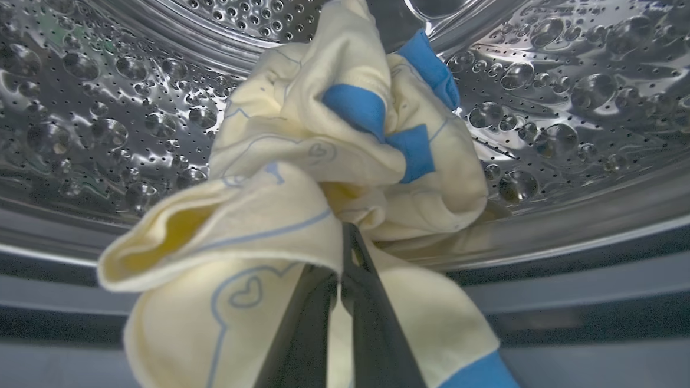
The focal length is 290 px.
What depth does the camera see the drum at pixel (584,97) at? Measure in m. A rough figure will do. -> 0.20 m.
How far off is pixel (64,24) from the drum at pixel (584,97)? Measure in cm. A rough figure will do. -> 40 cm.
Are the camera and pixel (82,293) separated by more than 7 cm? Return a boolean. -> True
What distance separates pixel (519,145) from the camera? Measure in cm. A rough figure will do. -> 22 cm.
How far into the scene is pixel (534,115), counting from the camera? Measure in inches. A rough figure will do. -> 9 in.
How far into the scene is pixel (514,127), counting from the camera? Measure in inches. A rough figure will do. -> 9 in.
